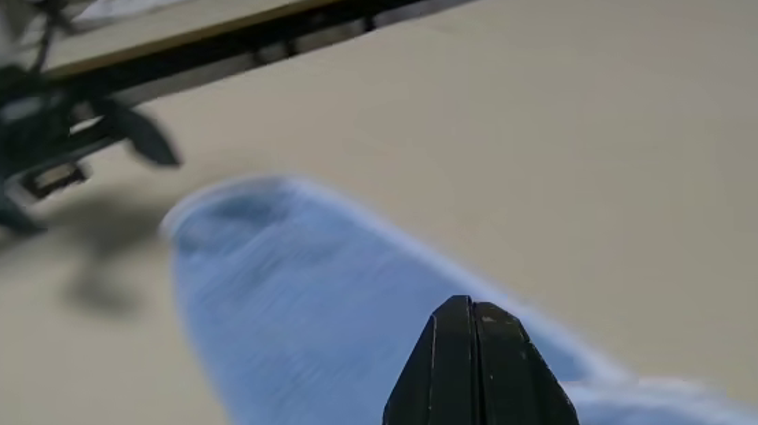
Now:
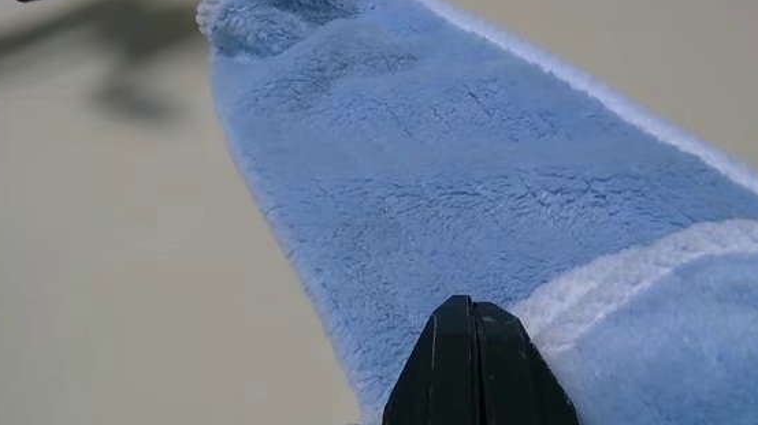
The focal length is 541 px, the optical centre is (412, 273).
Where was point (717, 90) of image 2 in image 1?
[544, 272]
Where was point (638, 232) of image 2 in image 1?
hidden
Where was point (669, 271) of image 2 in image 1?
hidden
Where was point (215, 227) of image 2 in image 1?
[164, 402]
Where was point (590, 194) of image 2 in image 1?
hidden
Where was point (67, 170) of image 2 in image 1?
[40, 357]
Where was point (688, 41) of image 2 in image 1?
[527, 233]
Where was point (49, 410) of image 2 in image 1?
out of view
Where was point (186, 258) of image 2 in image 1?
out of view
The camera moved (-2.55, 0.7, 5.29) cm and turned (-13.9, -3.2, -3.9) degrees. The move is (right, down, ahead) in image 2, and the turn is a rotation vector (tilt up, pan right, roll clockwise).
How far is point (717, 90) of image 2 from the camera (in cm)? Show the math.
In image 1: (544, 272)
Lens distortion: small
Corrected for the turn = (544, 272) rotated by (13.9, 3.2, 3.9) degrees = (585, 148)
Disparity in x = 585 - 717 = -132 px
Pixels from centre = 585 - 412 = 173 px
Depth = (focal length * move right - pixels from centre * move ahead) / disparity = (541 * (-2.55) - 173 * 5.29) / (-132) = (-1379.55 - 915.17) / (-132) = -2294.72 / (-132) = 17.4 cm
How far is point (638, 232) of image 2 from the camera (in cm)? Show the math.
In image 1: hidden, so can't triangulate
Depth: about 12.9 cm
